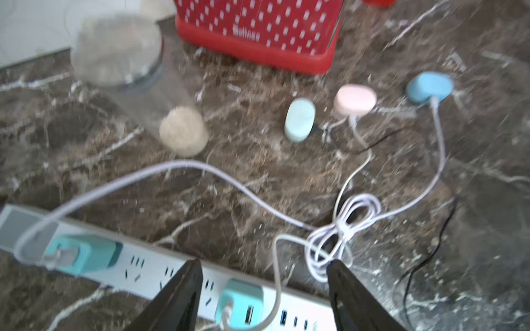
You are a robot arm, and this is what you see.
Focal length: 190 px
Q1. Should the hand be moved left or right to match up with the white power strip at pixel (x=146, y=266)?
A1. Left, I think.

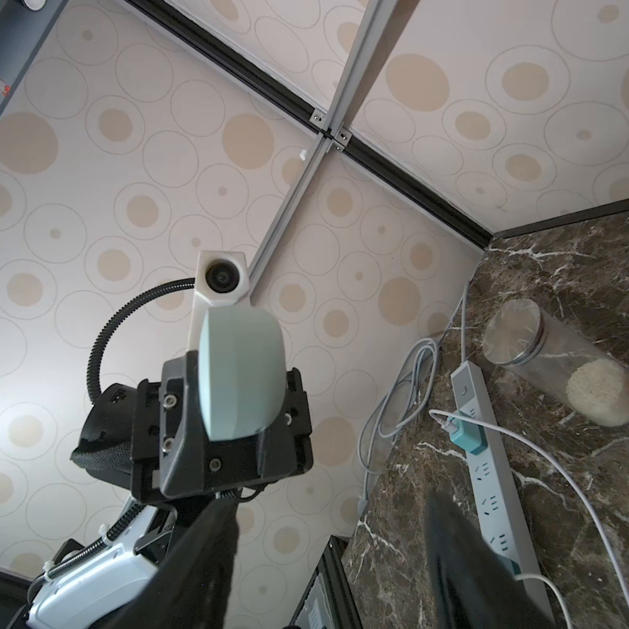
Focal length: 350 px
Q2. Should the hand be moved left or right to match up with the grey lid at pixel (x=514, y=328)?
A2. Right, I think.

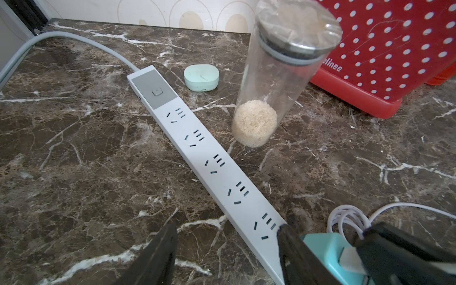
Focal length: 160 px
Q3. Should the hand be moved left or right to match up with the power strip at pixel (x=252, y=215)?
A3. Right, I think.

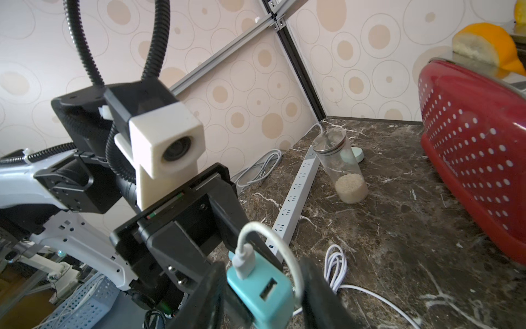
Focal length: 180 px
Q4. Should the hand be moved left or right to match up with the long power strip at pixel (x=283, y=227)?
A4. Right, I think.

